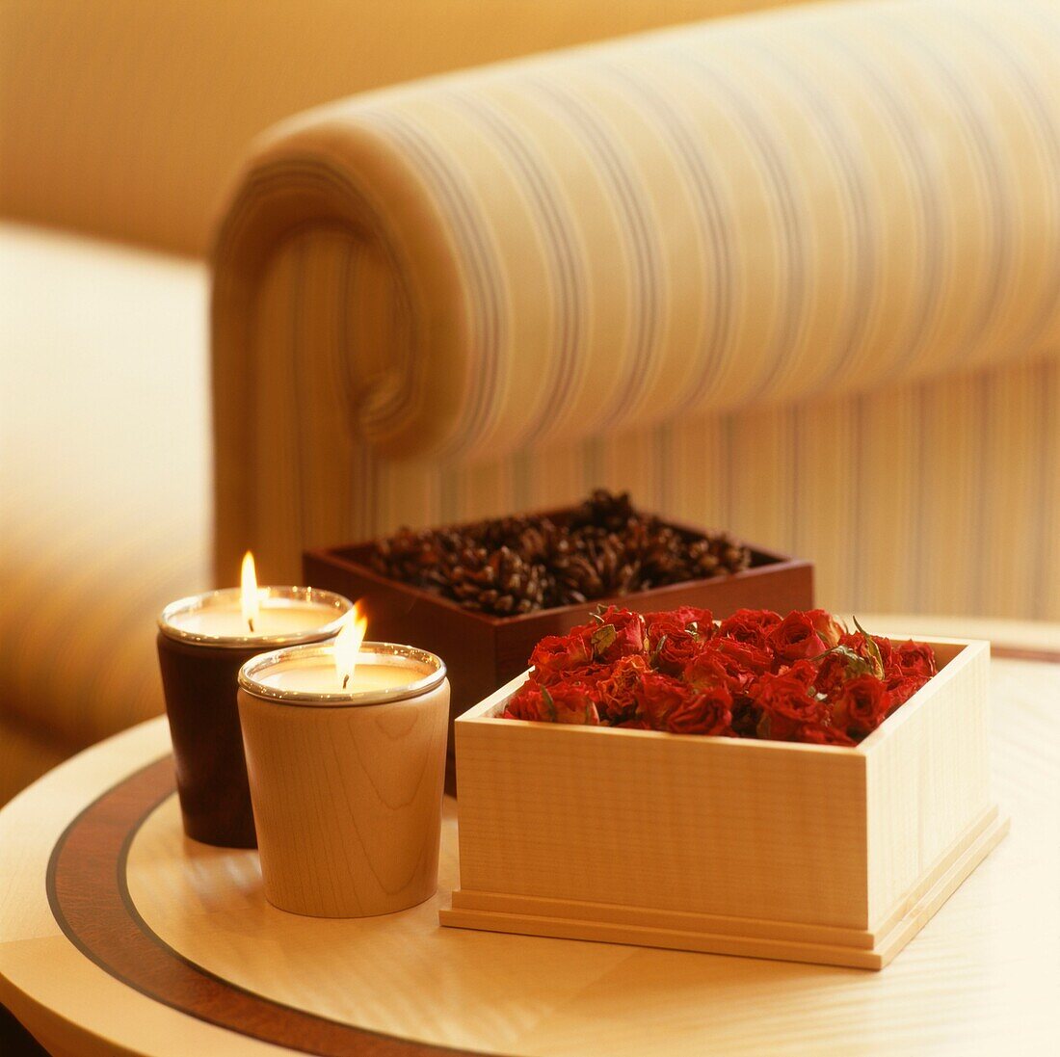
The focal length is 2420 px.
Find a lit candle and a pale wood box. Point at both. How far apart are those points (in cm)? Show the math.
Lit candle: pixel (347, 772), depth ≈ 96.5 cm
Pale wood box: pixel (728, 828), depth ≈ 93.4 cm
Gap across the image ≈ 15.1 cm
Depth gap = 96.5 - 93.4 = 3.1 cm
Straight-line distance = √(gap across the image² + depth gap²) = √(15.1² + 3.1²) = 15.4 cm
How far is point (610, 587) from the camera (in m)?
1.159
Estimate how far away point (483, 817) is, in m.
0.968
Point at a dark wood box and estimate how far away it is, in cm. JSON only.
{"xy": [516, 637], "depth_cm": 109.9}
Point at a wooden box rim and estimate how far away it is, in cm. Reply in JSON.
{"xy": [765, 746], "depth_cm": 92.2}
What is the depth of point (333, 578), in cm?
122.5
